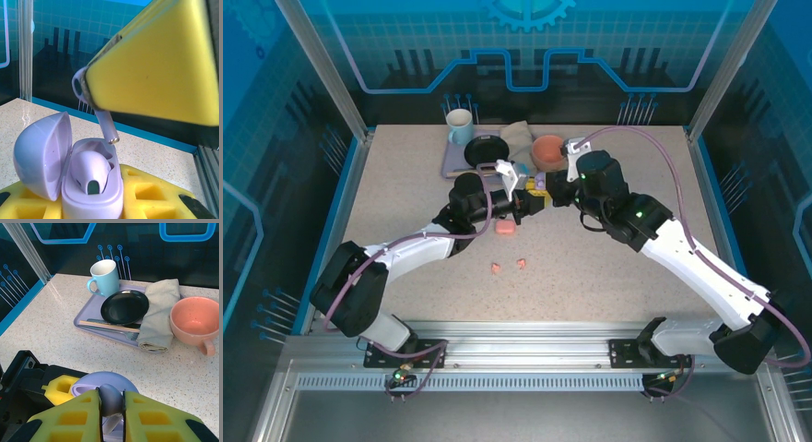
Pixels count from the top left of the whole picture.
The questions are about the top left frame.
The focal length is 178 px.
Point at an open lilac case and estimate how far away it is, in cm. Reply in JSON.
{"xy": [91, 182], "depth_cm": 5.3}
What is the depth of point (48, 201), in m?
0.057
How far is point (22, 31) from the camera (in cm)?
67.0
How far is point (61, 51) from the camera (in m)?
0.680
